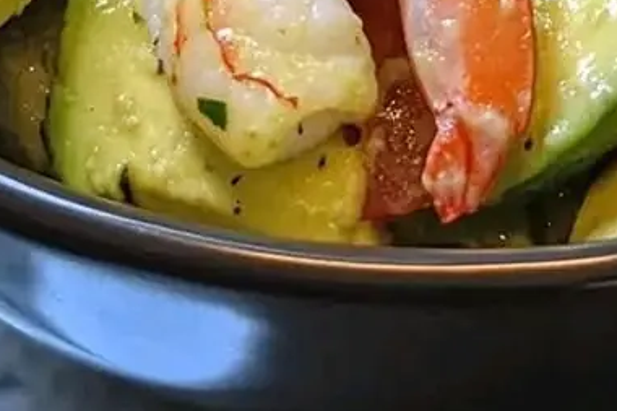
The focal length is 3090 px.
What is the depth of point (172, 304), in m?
0.307
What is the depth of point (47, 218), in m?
0.303
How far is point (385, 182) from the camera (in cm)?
32.9
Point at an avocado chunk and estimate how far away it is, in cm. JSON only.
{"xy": [155, 134], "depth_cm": 32.7}
